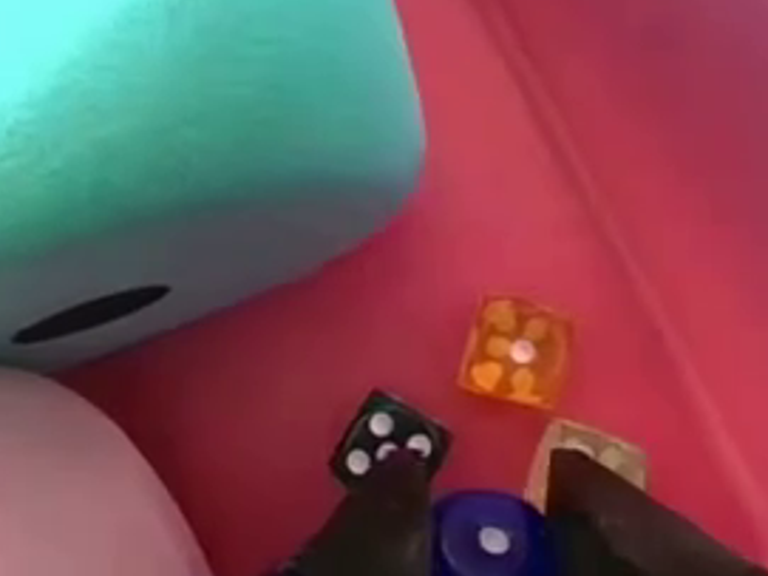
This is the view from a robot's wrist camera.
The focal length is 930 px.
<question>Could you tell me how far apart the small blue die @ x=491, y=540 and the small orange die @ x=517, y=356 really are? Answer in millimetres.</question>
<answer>40 millimetres</answer>
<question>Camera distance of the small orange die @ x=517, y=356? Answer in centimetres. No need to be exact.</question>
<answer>13 centimetres</answer>
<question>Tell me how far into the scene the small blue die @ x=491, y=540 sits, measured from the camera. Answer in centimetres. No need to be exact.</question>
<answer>10 centimetres</answer>
